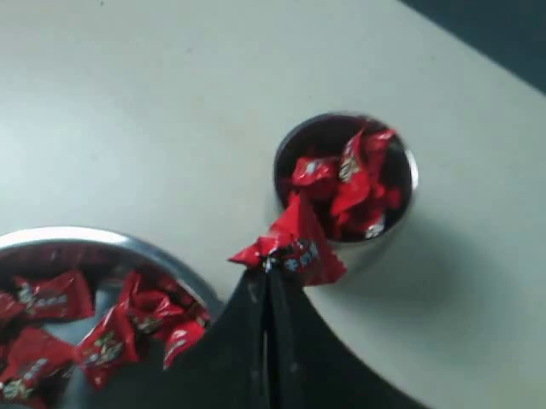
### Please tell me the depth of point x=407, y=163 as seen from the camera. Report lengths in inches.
7.5 in.

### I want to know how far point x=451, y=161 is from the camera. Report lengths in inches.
10.9 in.

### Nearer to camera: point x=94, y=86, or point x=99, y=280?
Point x=99, y=280.

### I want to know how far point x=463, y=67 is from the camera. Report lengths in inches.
11.9 in.

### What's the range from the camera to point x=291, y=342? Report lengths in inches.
3.2 in.

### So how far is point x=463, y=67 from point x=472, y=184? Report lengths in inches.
3.6 in.

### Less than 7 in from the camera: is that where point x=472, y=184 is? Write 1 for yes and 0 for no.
0

